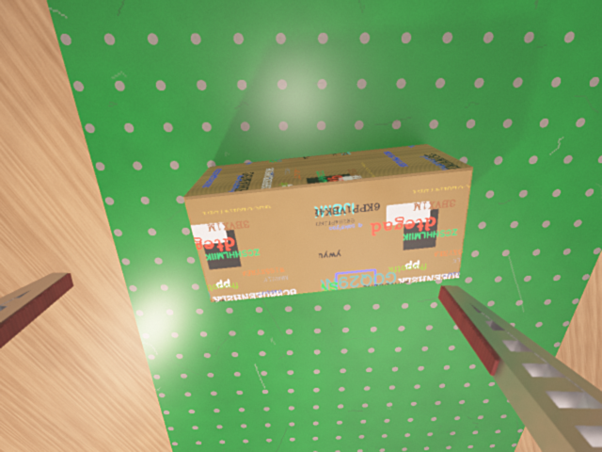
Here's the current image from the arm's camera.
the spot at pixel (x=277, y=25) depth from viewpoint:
13.1cm.
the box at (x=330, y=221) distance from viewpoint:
12.0cm.
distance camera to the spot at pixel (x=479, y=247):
17.7cm.
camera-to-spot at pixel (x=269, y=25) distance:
13.1cm.
